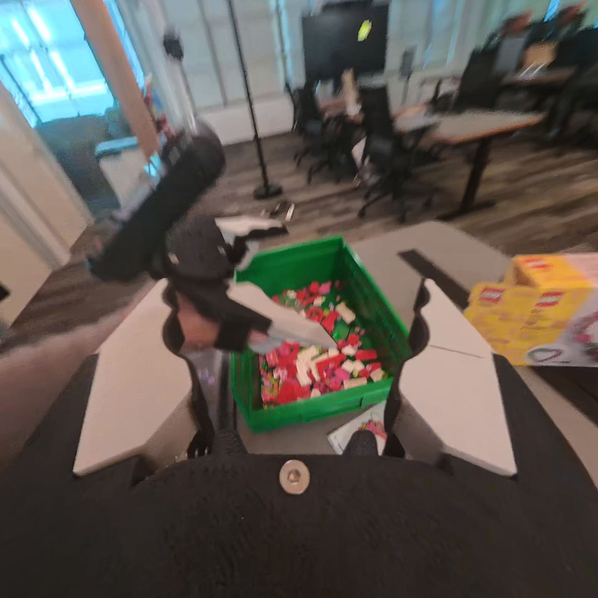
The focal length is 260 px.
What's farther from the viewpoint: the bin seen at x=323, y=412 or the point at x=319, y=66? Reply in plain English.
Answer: It would be the point at x=319, y=66.
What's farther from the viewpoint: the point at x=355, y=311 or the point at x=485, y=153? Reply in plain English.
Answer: It would be the point at x=485, y=153.
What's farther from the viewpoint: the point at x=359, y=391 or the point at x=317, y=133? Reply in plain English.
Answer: It would be the point at x=317, y=133.
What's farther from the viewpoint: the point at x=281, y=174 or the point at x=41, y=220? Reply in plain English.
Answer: It would be the point at x=281, y=174.
